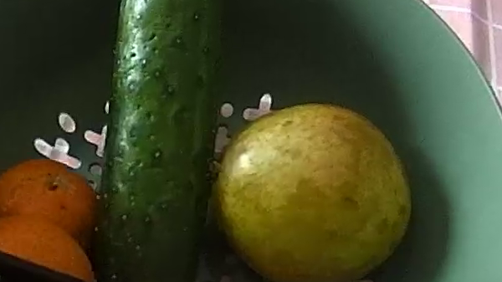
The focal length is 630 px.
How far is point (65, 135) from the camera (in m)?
0.259
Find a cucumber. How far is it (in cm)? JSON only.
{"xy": [169, 32], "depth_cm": 19.6}
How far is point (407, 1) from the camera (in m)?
0.190
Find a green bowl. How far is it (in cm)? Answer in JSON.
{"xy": [11, 77], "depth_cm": 22.8}
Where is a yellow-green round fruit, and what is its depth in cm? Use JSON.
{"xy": [314, 190], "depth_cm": 18.3}
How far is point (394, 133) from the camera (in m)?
0.214
